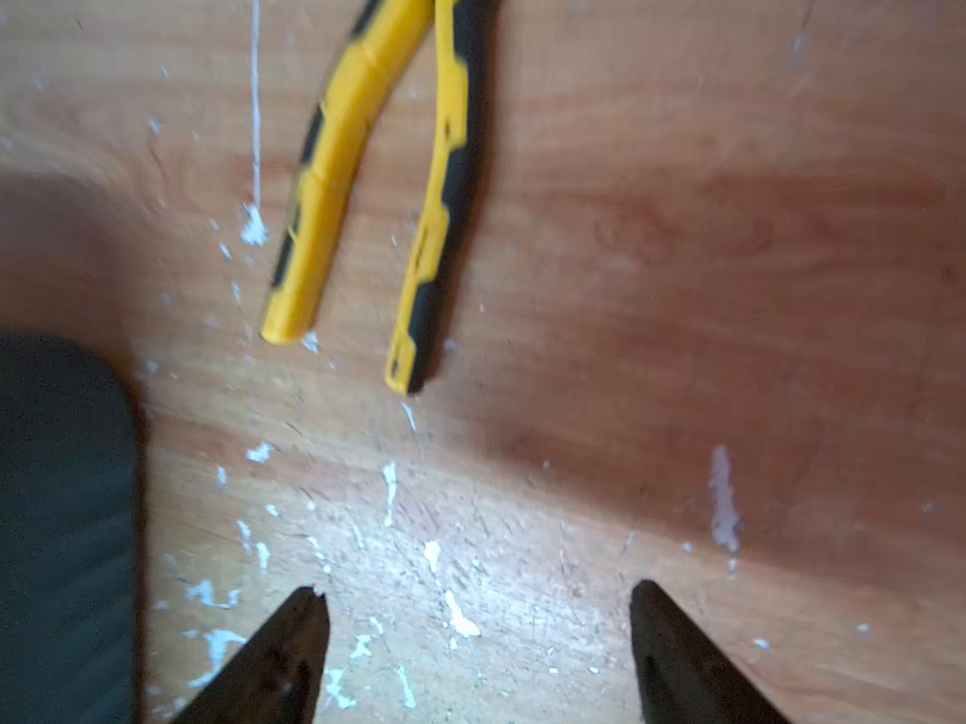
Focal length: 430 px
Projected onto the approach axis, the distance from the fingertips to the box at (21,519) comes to 3 centimetres.
